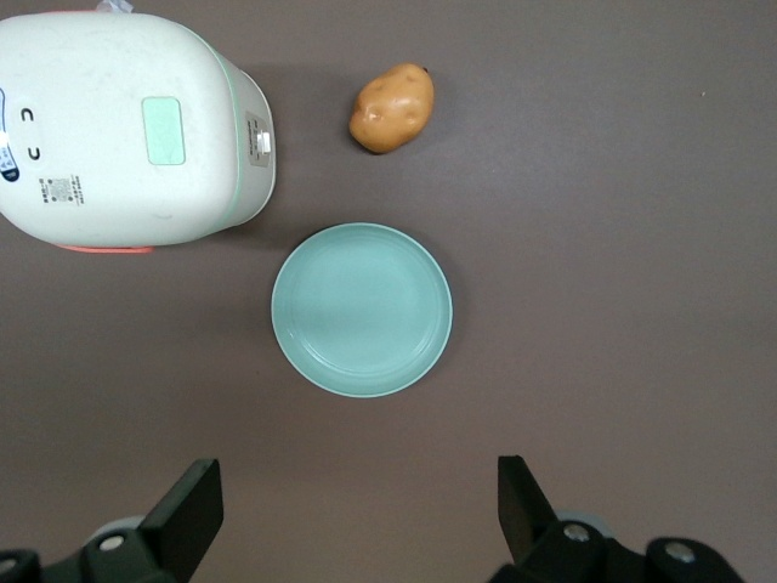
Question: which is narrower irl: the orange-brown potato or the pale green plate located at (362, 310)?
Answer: orange-brown potato

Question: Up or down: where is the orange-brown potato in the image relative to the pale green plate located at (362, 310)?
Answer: up

